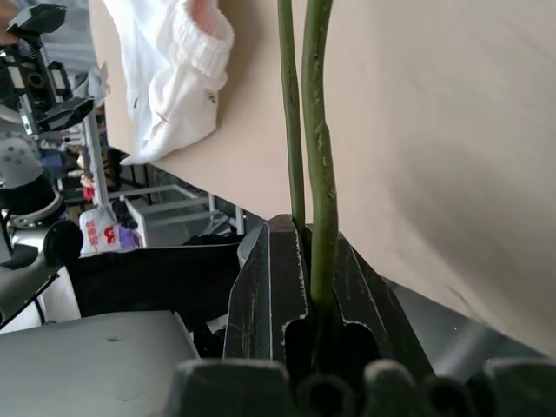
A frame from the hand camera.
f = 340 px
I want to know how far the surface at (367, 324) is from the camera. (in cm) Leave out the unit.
5.7
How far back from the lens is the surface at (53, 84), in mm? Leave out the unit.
322
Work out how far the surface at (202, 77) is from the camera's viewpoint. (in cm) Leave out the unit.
22.5
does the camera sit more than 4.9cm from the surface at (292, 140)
Yes
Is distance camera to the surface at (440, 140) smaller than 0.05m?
No
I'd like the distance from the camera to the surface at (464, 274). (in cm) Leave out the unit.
12.2
